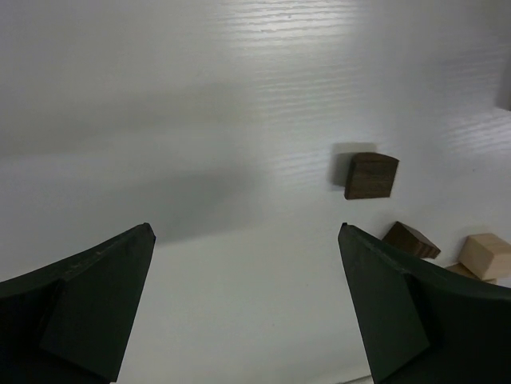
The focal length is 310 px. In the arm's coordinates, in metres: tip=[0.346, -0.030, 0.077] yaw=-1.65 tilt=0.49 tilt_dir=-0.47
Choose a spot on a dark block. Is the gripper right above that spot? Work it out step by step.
Dark block: pixel (371, 175)
Where the gripper would land: (227, 178)
Error right in the image ≈ 0.098 m
Error up in the image ≈ 0.000 m
Image right, in the arm's axes = (cos(yaw), sin(yaw)) = (cos(-1.65), sin(-1.65)) = (-0.079, -0.997)
Image up, in the arm's axes = (-sin(yaw), cos(yaw)) = (0.997, -0.079)
Move = error right × image right + error up × image up = 0.098 × (-0.079, -0.997) + 0.000 × (0.997, -0.079) = (-0.008, -0.098) m
Target = tip + move = (0.346, -0.030) + (-0.008, -0.098) = (0.338, -0.128) m
Length of the move = √((-0.008)² + (-0.098)²) = 0.098 m
Lined up (within 0.02 m)? 0.098 ≥ 0.02, so no
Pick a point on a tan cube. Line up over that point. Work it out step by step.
Tan cube: pixel (485, 254)
Where the gripper would land: (227, 178)
Error right in the image ≈ 0.226 m
Error up in the image ≈ -0.086 m
Image right, in the arm's axes = (cos(yaw), sin(yaw)) = (cos(-1.65), sin(-1.65)) = (-0.079, -0.997)
Image up, in the arm's axes = (-sin(yaw), cos(yaw)) = (0.997, -0.079)
Move = error right × image right + error up × image up = 0.226 × (-0.079, -0.997) + (-0.086) × (0.997, -0.079) = (-0.104, -0.219) m
Target = tip + move = (0.346, -0.030) + (-0.104, -0.219) = (0.242, -0.249) m
Length of the move = √((-0.104)² + (-0.219)²) = 0.242 m
Lined up before the move (within 0.02 m)? 0.242 ≥ 0.02, so no
